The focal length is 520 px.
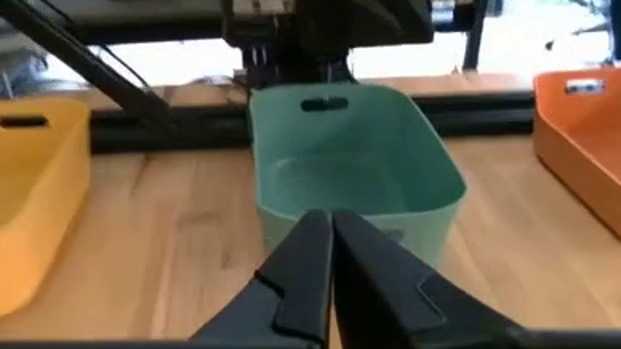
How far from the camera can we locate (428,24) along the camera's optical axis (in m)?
0.286

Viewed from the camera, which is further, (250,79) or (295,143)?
(250,79)

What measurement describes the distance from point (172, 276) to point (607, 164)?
0.430 m

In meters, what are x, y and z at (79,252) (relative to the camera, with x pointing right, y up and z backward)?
(-0.186, -0.062, -0.410)

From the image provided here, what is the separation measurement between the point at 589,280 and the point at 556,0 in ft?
10.928

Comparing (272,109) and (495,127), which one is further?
(495,127)

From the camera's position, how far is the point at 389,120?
49.3cm

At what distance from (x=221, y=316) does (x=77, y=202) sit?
0.425 metres

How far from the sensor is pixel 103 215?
45.1 centimetres

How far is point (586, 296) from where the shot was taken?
0.383 m

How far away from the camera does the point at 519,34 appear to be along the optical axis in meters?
3.381

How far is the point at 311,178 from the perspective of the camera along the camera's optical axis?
498 millimetres

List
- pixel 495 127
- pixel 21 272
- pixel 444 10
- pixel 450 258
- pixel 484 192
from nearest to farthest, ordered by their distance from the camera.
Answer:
pixel 21 272 < pixel 444 10 < pixel 450 258 < pixel 484 192 < pixel 495 127

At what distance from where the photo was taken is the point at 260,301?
0.217 ft

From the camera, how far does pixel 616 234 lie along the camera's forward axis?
44.1 cm

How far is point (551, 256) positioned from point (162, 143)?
37.6 centimetres

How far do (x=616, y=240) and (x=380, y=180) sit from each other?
198 mm

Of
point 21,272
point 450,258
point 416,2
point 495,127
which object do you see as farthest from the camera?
point 495,127

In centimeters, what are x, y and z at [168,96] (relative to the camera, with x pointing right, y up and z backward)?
(-18.4, 10.1, -65.9)

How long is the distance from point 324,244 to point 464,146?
0.504m

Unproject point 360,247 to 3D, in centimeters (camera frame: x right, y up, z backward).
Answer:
(0.8, -1.2, -8.6)

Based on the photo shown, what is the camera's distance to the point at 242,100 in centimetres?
65.5

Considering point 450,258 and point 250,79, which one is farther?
point 250,79
